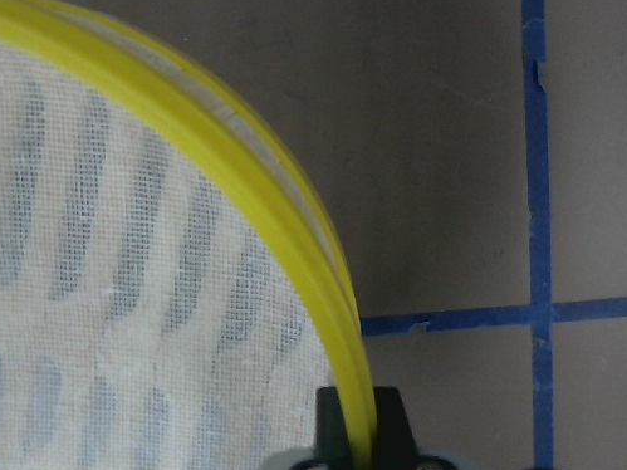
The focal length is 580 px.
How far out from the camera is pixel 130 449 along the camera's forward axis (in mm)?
184

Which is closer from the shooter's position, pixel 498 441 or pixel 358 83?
pixel 358 83

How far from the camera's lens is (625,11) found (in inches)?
9.90

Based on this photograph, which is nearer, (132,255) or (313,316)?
(313,316)

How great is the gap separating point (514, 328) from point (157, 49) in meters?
0.216

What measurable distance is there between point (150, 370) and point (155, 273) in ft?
0.099

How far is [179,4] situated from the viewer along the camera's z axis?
25.3 centimetres

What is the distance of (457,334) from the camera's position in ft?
0.936

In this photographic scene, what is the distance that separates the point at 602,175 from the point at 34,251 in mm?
237

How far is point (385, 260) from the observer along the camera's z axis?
0.909 ft

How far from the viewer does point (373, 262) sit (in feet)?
0.910

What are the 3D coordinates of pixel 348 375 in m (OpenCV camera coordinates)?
(0.008, 0.033, 0.138)

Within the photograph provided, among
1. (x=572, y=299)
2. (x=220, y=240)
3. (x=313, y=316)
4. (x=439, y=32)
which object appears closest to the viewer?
(x=313, y=316)

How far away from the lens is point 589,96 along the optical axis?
0.260 m

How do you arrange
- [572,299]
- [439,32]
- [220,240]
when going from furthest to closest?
[572,299], [439,32], [220,240]

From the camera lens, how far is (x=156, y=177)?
16.7 cm

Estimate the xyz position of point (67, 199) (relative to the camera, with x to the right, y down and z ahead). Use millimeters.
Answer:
(-72, -10, 170)

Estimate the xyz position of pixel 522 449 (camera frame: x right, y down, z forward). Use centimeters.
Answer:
(10.5, 10.8, 30.0)

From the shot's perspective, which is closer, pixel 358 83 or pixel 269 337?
pixel 269 337

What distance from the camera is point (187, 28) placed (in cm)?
25.6

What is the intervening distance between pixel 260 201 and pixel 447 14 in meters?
0.169

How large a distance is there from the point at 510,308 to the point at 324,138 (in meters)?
0.121

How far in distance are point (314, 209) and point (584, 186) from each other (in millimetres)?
164
